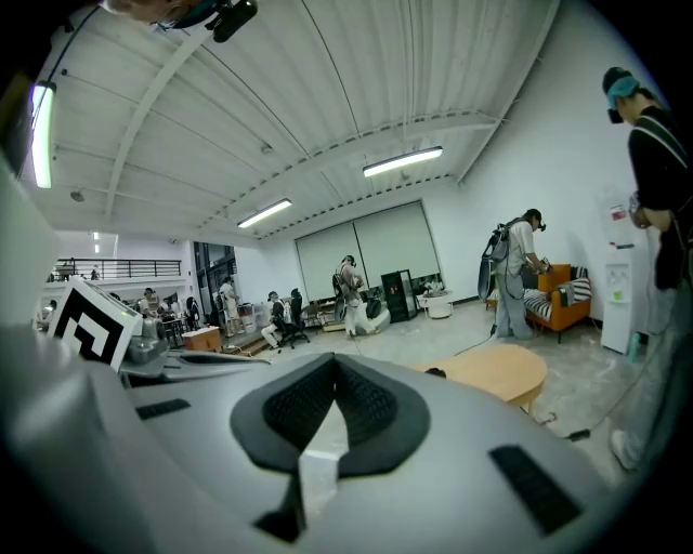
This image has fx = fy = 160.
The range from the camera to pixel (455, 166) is 2.498 m.
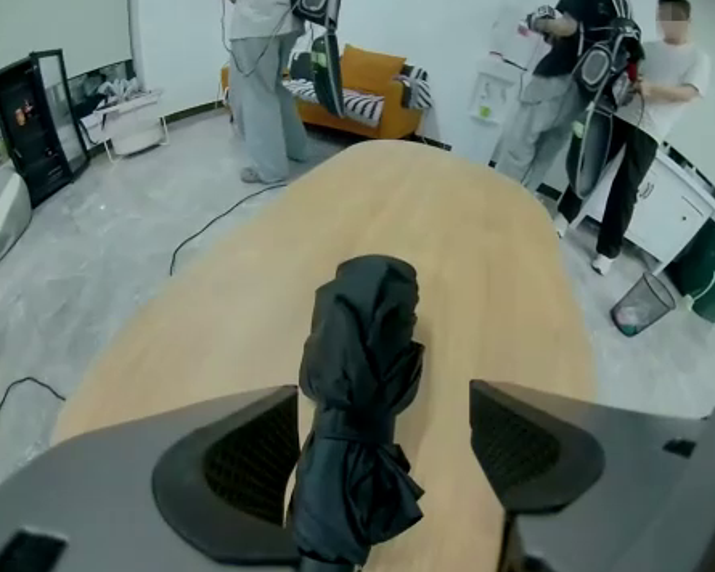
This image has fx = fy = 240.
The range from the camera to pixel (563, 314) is 0.240 m.
